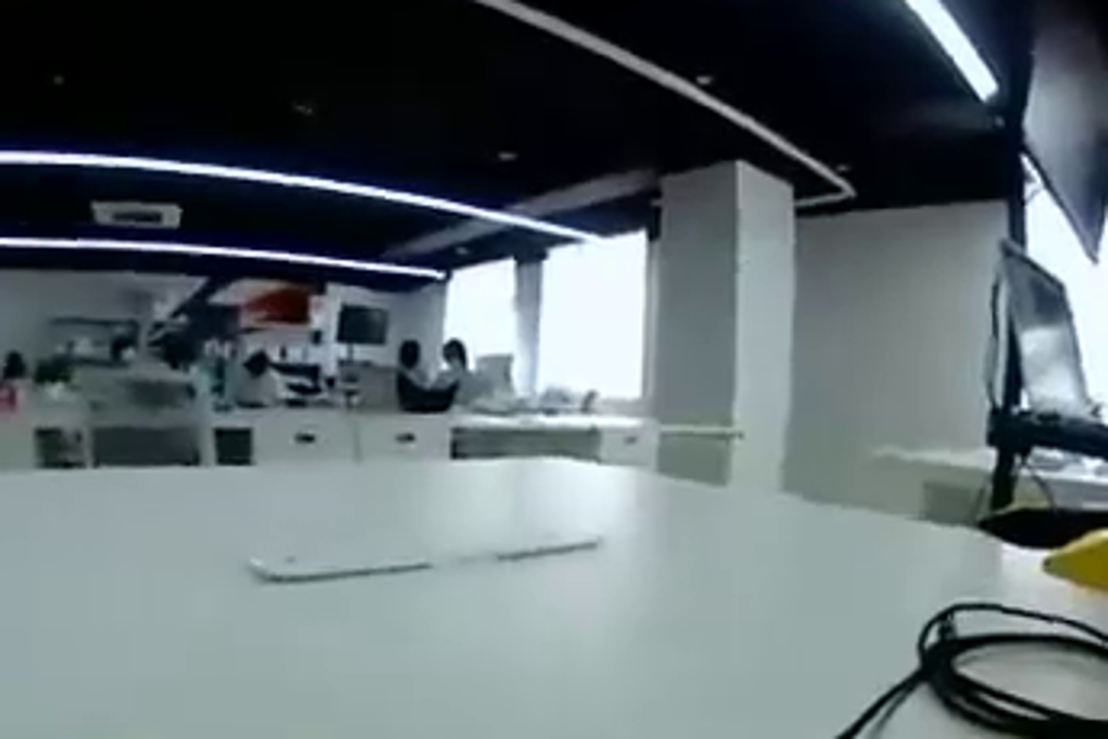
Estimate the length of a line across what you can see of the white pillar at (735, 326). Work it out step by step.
Real size ≈ 100.2 cm
Edge pixels: (653, 326), (791, 326)
Size in the image = 791 - 653 = 138 px
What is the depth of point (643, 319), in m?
5.498
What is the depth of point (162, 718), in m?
0.221
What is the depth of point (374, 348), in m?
5.591
